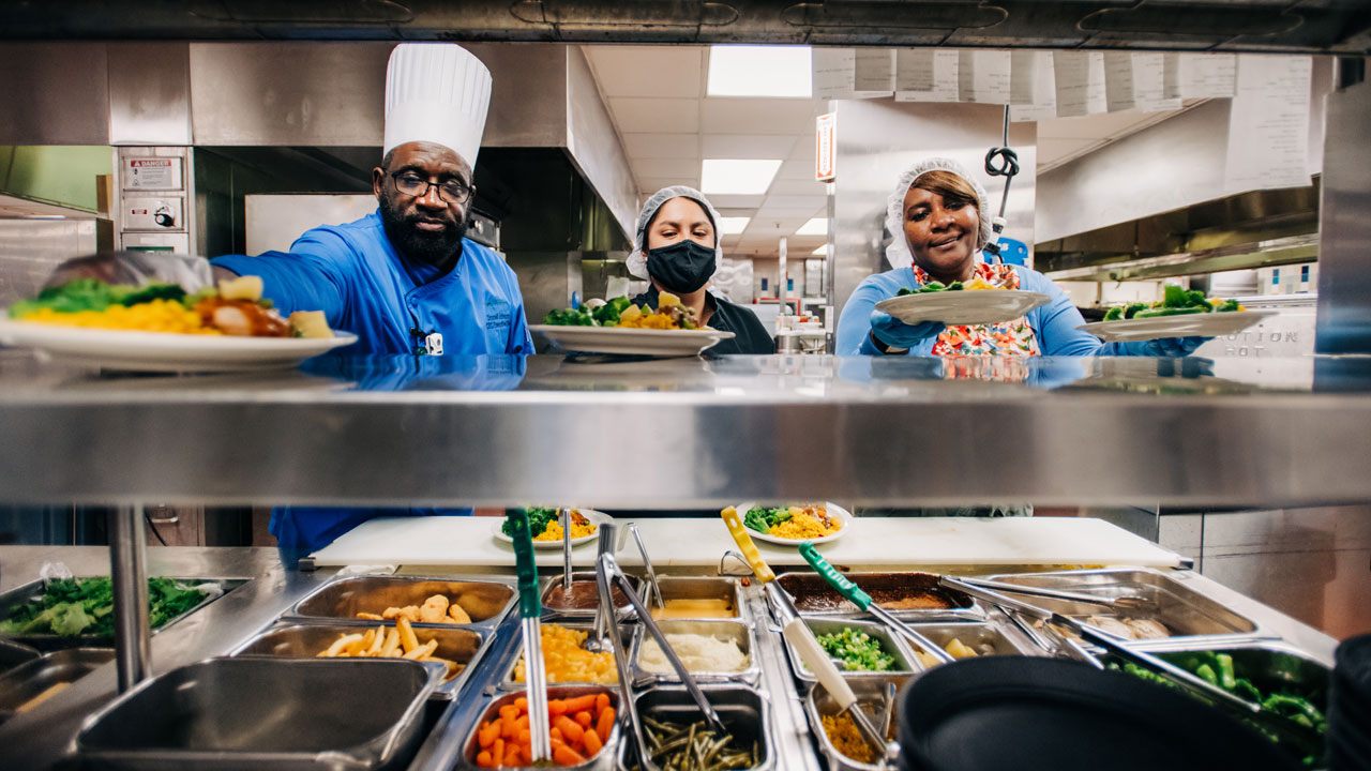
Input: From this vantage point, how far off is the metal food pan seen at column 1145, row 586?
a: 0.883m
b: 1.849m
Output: a: 0.883m
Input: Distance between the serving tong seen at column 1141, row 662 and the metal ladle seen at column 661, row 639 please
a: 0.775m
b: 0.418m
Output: b: 0.418m
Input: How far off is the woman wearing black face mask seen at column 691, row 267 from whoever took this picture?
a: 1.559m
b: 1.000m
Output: a: 1.559m
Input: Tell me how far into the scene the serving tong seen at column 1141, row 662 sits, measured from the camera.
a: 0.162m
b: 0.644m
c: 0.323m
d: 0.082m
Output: b: 0.644m
